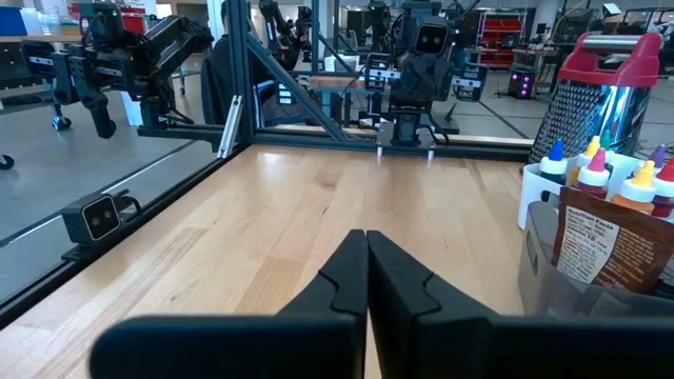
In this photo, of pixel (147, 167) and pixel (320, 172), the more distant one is pixel (147, 167).
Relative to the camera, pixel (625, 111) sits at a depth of 50.4 cm.
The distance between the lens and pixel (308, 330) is 3.5 cm.
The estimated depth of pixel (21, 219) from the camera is 209.8 cm.
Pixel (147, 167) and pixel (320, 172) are 273.8 cm apart.
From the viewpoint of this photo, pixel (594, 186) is 38.4 cm away.
